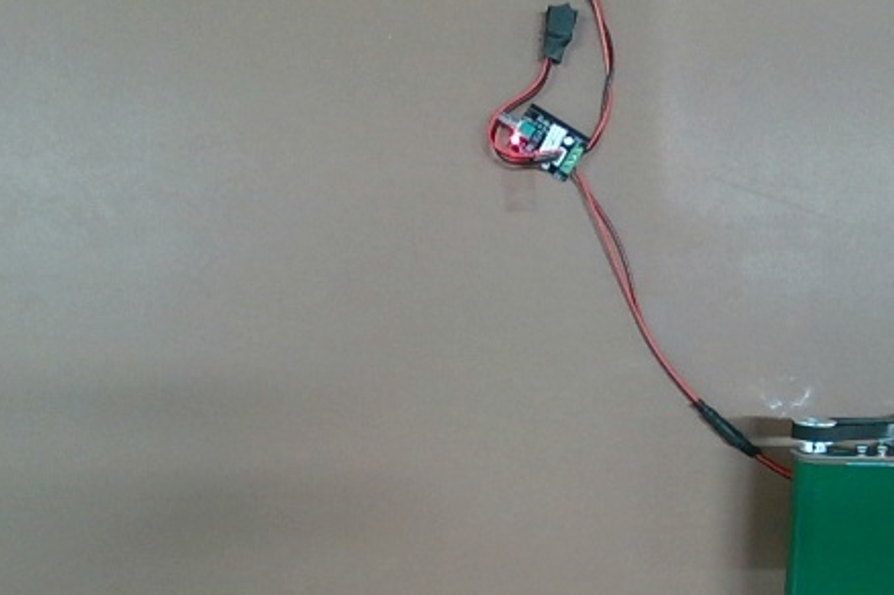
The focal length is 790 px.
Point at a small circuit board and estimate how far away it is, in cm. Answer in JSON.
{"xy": [540, 133], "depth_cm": 55.3}
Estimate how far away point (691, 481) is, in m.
0.592
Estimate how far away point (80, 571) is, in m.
0.590
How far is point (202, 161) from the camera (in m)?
0.561
